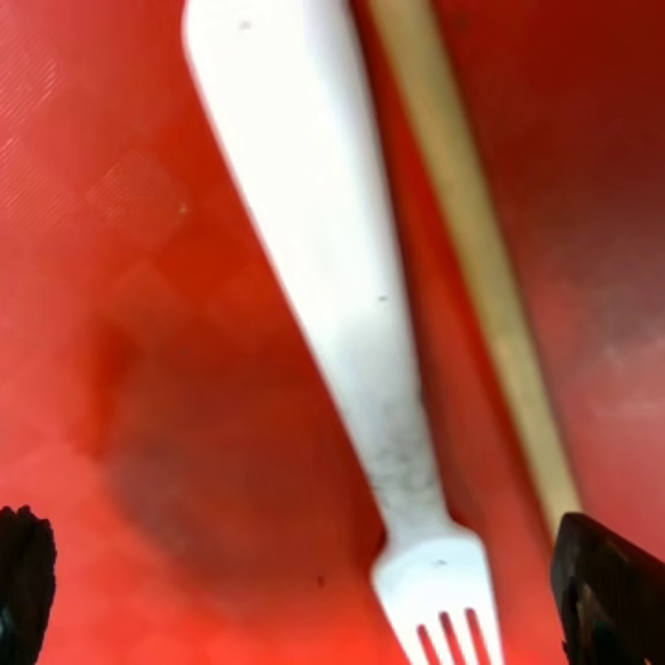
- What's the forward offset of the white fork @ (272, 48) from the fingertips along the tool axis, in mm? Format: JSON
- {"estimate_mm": 15}
